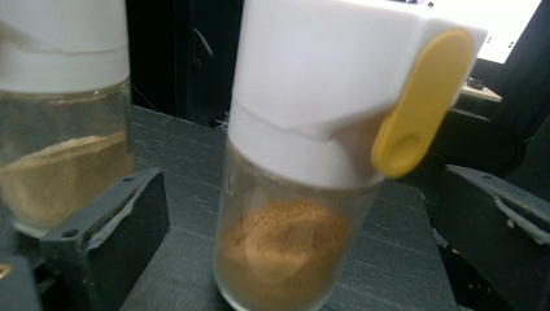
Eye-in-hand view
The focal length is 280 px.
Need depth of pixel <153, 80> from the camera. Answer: 1.6 metres
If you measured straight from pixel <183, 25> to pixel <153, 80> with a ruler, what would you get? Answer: 0.4 metres
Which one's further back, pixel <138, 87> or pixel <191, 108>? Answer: pixel <191, 108>
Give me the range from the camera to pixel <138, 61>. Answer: 1.5 metres
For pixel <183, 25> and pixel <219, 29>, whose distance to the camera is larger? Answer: pixel <219, 29>
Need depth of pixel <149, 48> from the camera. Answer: 1.5 metres
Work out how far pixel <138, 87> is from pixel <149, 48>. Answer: 0.2 metres
